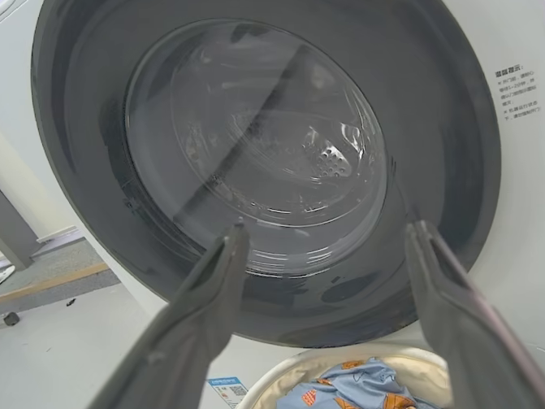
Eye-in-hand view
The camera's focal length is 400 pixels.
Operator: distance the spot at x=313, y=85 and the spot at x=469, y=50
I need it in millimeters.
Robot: about 160 mm
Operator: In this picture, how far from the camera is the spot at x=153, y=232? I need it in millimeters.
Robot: about 535 mm
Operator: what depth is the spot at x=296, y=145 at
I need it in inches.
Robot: about 17.7 in
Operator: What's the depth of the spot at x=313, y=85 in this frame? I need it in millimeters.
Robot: about 394 mm
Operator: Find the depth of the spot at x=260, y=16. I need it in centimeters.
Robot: about 34.4 cm
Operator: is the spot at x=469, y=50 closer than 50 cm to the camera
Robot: yep
